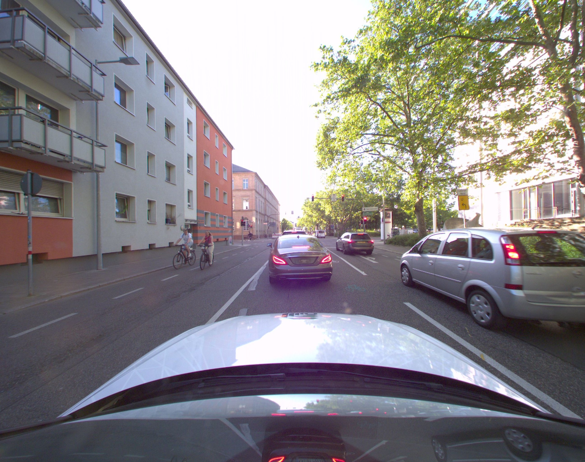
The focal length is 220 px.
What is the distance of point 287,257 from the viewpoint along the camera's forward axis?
5.76 metres

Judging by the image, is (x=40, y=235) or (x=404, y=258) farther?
(x=40, y=235)

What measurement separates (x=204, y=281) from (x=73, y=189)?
6.40m

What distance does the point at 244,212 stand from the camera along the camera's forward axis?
147ft

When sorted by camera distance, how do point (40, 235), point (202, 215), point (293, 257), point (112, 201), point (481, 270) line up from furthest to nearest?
point (202, 215) → point (112, 201) → point (40, 235) → point (293, 257) → point (481, 270)

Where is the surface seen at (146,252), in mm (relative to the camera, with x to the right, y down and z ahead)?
(-8512, 1303, 12411)

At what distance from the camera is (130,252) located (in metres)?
11.2

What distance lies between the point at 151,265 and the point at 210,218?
1093 cm

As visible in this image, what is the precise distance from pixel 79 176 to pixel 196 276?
6.08 meters

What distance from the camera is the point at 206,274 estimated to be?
8392 mm

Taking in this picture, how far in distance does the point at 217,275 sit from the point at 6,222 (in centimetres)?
606

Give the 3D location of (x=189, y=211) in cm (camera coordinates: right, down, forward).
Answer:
(-836, -136, 1703)

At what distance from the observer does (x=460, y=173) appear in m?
16.8

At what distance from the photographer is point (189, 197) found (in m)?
17.6

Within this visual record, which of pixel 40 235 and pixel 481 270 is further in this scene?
pixel 40 235

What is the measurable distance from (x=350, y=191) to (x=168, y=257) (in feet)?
132

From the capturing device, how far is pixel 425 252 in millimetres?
5250

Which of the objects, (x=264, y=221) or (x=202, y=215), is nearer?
(x=202, y=215)

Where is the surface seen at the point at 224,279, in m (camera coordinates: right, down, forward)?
(-2.40, 1.64, 7.32)

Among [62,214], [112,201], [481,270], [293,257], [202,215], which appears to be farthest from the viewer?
[202,215]

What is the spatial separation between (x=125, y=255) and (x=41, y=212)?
3.85 meters

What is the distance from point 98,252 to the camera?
9079mm

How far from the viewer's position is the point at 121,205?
11.3 meters
